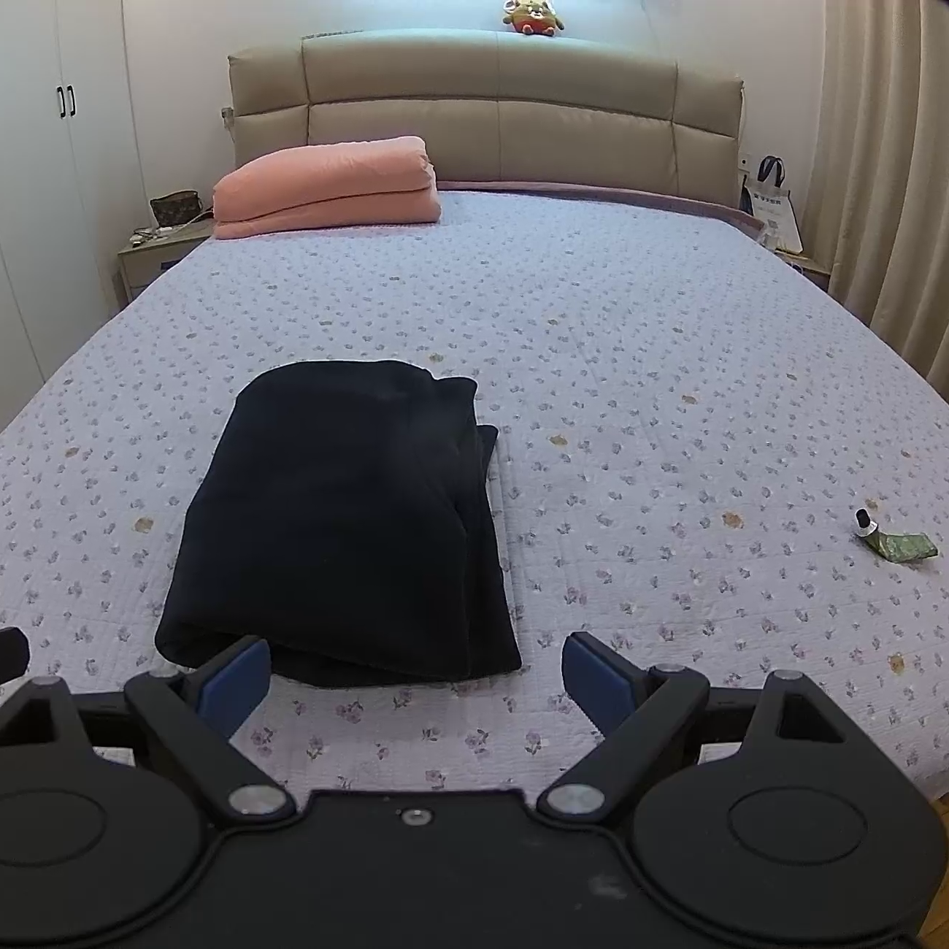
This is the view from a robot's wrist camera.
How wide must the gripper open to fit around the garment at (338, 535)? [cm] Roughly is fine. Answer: 24 centimetres
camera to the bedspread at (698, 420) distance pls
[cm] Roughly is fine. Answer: 60 centimetres
